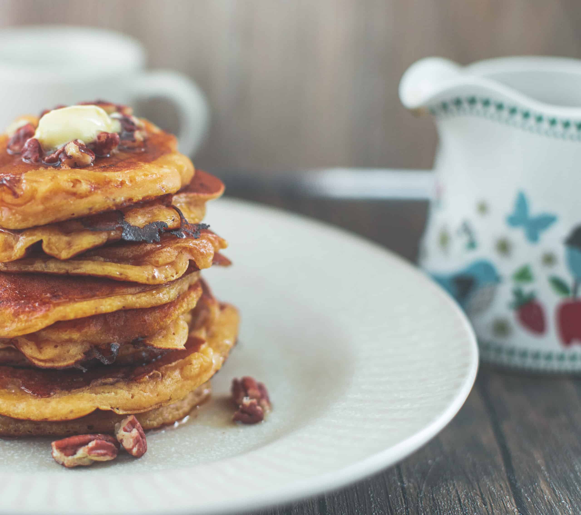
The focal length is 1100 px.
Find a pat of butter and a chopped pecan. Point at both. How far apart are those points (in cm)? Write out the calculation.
Pat of butter: pixel (74, 125), depth ≈ 34.1 cm
Chopped pecan: pixel (85, 450), depth ≈ 32.2 cm
Gap in the image plane ≈ 9.8 cm
Depth gap = 34.1 - 32.2 = 1.9 cm
Total distance = √(gap in the image plane² + depth gap²) = √(9.8² + 1.9²) = 10.0 cm
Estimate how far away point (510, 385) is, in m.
0.415
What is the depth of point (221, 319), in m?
0.389
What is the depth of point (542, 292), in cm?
41.4
